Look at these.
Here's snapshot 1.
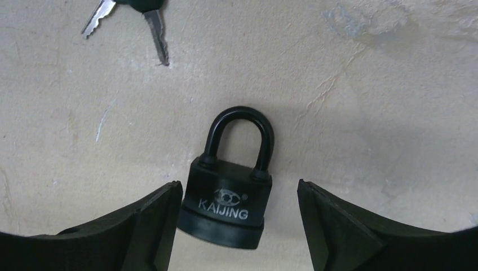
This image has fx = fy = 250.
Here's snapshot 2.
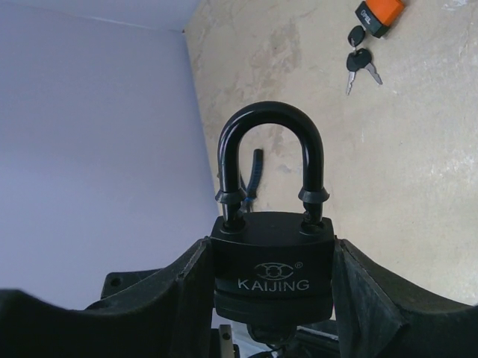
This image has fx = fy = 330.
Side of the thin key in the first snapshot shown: left.
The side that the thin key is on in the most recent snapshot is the right.
